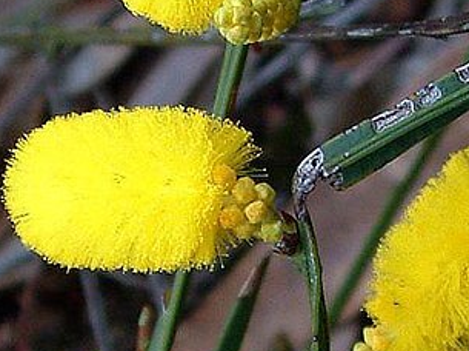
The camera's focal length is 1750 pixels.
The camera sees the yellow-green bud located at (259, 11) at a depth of 0.111 m.
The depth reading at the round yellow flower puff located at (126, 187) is 0.108 m.
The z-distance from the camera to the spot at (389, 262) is 0.115 m.
